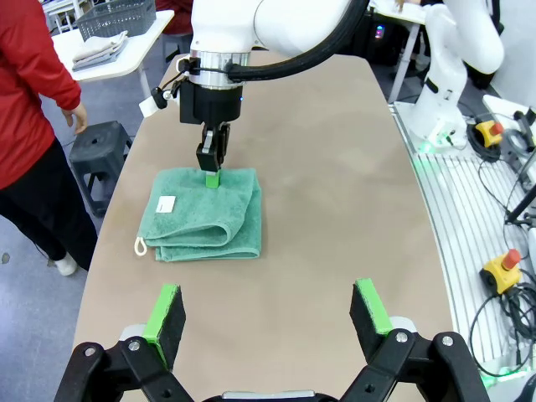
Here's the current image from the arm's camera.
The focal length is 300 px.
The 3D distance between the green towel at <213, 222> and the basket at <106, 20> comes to 104.1 cm.
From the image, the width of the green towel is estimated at 20.1 cm.
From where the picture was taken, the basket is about 92.1 cm away.
